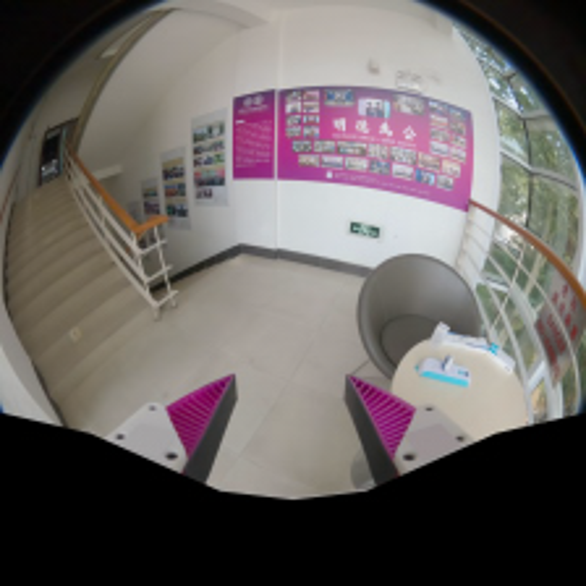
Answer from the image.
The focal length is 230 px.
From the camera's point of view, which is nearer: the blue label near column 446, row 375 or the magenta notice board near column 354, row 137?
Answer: blue label
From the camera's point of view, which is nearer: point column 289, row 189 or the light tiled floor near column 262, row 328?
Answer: light tiled floor near column 262, row 328
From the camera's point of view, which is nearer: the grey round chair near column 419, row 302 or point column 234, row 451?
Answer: point column 234, row 451
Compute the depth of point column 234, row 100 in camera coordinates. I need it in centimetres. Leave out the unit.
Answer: 202
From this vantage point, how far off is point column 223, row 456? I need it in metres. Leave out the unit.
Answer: 1.03
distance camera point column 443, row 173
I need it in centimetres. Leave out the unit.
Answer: 169
